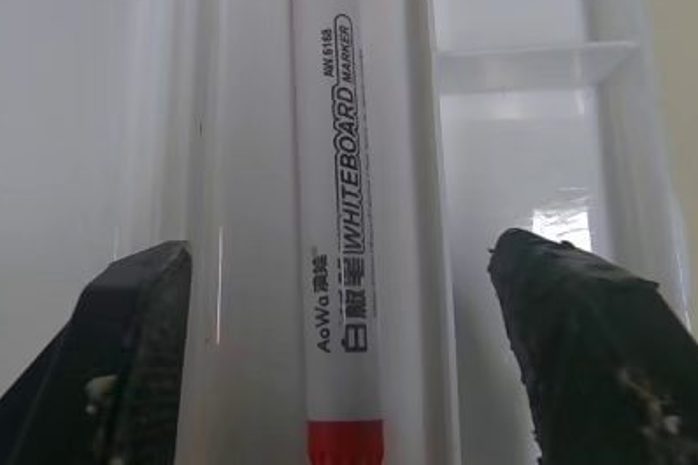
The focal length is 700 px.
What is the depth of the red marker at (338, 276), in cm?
12.8
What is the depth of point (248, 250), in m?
0.142
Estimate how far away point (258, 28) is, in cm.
15.3
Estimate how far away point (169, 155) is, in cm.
14.0
